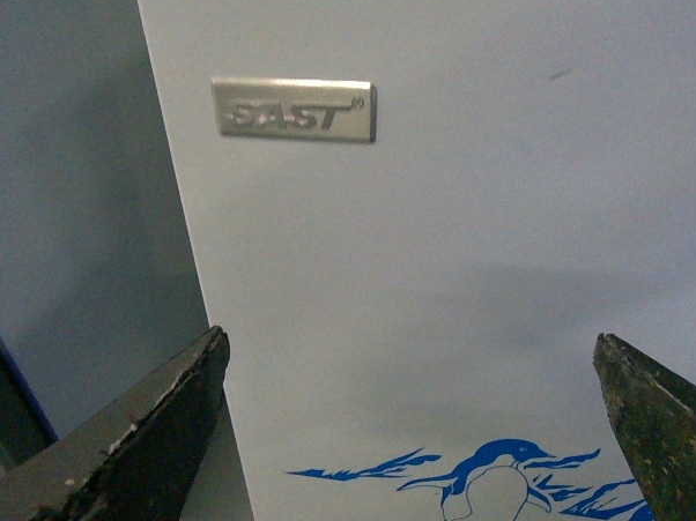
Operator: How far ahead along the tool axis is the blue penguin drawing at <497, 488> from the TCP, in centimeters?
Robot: Approx. 9.8 cm.
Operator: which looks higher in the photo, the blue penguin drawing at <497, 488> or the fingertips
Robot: The fingertips.
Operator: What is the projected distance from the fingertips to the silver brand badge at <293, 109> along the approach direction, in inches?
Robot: Approx. 4.5 in.
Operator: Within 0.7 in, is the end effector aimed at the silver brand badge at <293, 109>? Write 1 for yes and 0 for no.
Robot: 0
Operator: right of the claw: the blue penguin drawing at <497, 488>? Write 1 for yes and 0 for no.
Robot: 1
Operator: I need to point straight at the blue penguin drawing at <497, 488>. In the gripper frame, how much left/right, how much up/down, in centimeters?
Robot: 7.2 cm to the right; 20.5 cm down.
